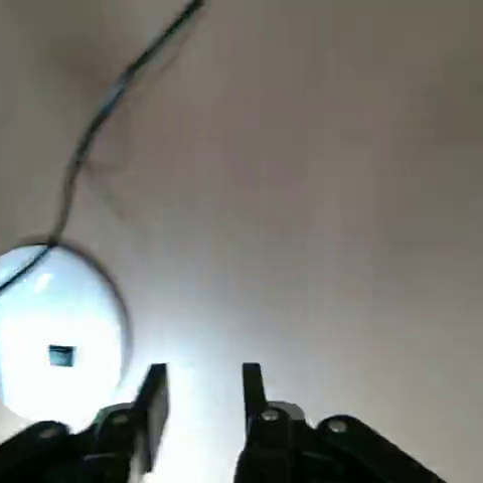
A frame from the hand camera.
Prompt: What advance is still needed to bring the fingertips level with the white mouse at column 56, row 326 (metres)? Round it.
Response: 0.14 metres

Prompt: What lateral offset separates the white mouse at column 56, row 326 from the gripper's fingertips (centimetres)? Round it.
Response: 12 centimetres to the left

